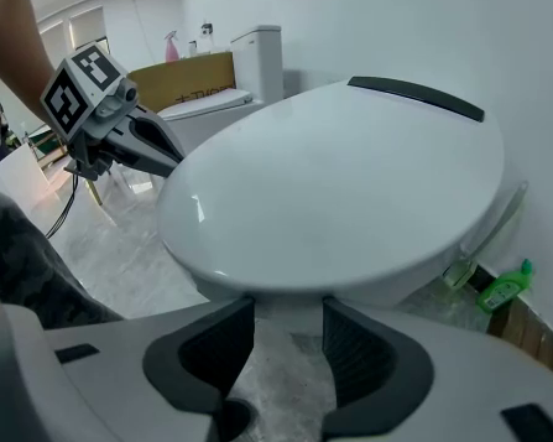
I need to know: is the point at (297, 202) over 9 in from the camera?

Nope

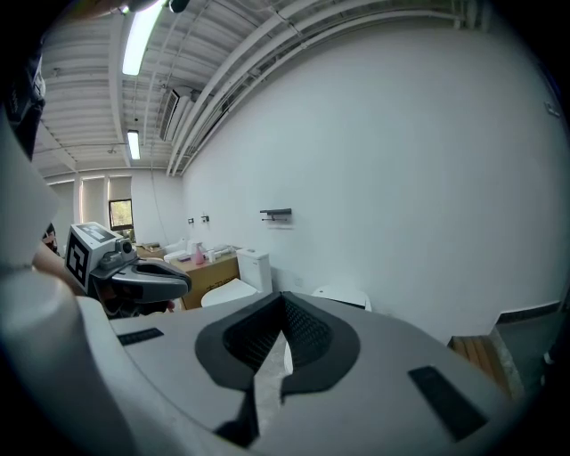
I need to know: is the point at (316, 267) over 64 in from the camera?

Nope

